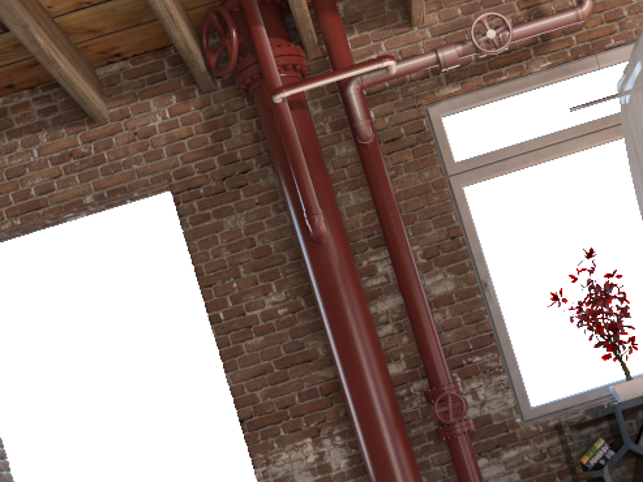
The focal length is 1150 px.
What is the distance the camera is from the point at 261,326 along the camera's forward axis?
6116 millimetres

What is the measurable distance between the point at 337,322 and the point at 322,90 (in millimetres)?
1315

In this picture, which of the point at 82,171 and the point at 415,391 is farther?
the point at 82,171

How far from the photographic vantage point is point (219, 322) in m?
6.14

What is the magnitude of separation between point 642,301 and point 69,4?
10.6 ft

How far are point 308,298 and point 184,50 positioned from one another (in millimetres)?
1378

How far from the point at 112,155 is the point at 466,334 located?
2106 millimetres

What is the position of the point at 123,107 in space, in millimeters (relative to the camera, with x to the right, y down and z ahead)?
(-1046, -693, 6413)

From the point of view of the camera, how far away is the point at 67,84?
5880 mm

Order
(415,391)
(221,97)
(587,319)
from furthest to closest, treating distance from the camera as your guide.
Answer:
(221,97) → (415,391) → (587,319)

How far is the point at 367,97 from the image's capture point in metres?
6.29

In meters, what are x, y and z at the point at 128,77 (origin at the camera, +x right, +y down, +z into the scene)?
(-1.02, -0.85, 6.43)

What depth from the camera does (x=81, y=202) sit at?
6.33 m

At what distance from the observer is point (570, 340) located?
603cm

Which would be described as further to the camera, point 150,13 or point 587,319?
point 150,13

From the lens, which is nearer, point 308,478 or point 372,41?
point 308,478

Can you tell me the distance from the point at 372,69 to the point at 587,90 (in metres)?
1.29

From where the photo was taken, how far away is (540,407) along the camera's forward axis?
19.6 feet

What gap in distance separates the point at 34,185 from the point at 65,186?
0.17 metres

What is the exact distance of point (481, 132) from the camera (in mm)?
6281

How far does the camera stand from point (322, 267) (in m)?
5.83

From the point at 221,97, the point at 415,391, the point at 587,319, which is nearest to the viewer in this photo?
the point at 587,319

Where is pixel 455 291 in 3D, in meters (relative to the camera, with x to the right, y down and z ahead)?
(0.71, 0.26, 6.05)
